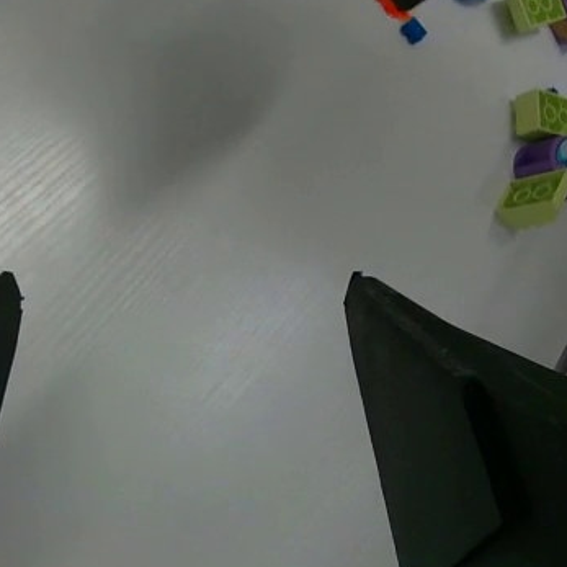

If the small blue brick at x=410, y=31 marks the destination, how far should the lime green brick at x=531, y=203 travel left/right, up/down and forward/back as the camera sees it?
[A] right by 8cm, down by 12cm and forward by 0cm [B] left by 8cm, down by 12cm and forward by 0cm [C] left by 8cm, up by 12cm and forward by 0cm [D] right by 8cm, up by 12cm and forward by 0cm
C
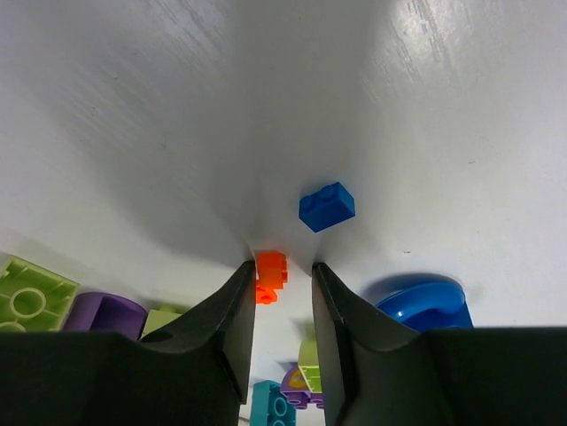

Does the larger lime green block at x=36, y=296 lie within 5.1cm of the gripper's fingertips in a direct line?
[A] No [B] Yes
A
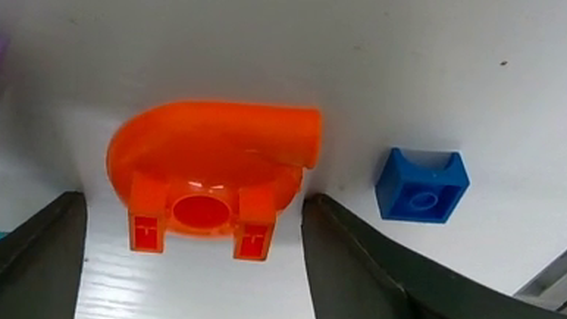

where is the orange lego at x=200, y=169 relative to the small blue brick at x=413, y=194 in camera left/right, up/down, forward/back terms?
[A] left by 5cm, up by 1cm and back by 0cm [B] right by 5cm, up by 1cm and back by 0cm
A
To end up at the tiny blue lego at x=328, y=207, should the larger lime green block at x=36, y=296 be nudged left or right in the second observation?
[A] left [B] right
B
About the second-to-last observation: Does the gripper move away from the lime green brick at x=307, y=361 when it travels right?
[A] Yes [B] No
B
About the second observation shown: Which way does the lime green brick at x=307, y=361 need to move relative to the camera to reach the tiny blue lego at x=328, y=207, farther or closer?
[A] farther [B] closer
B
